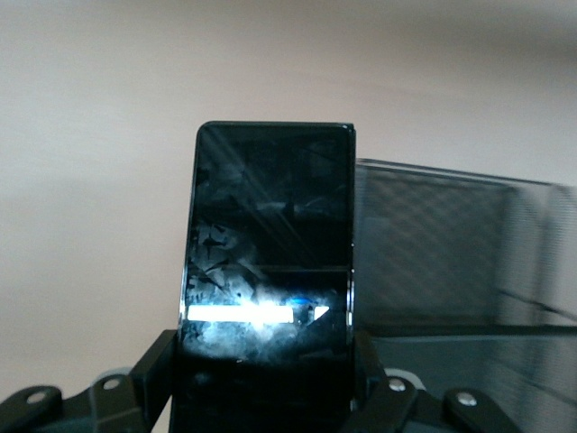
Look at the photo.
The long black phone at (270, 271) is at a depth of 14.2 cm.
The additional distance from the camera to point (512, 56), beyond point (4, 186), is 10.3 cm.
Point (7, 179) sits 32.7 cm from the camera.
Relative to the camera, point (396, 234) sits at a depth of 41.5 cm.
In this image, the depth of point (233, 320) is roughly 14.0 cm.
As far as I can tell, point (191, 346) is 14.0 cm from the camera.
Straight-line distance, the long black phone at (270, 271) to point (7, 179): 32.4 cm.
From the viewpoint of this photo, point (541, 183) is 41.3 cm away.
